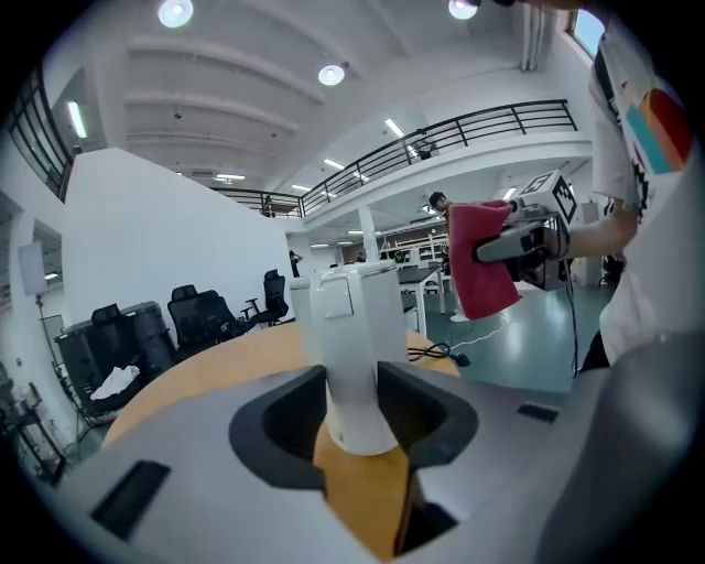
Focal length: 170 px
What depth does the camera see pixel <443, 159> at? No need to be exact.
~258 cm
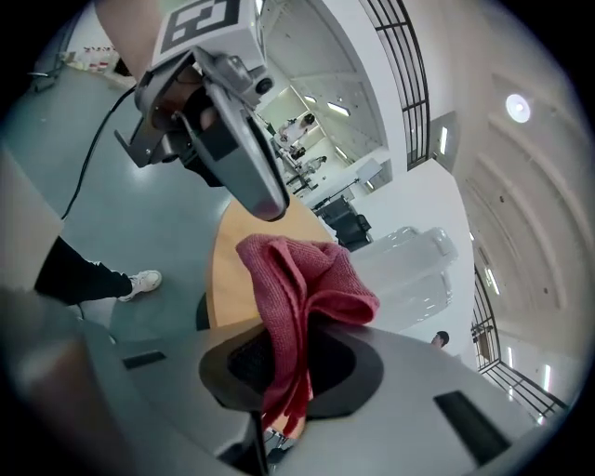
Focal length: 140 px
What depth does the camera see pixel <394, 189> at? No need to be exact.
~281 cm
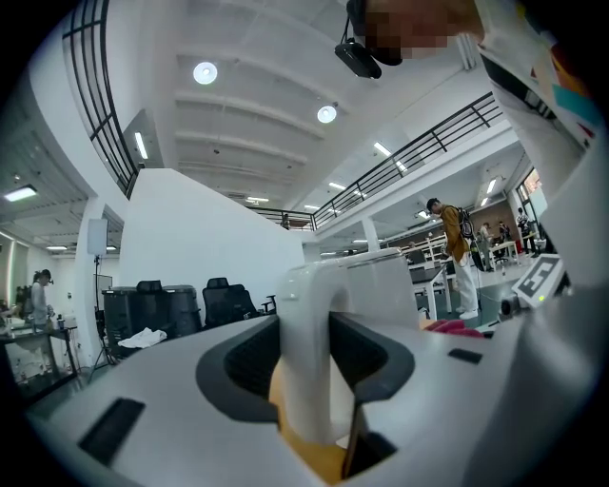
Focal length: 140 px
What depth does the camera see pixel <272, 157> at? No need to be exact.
~580 cm
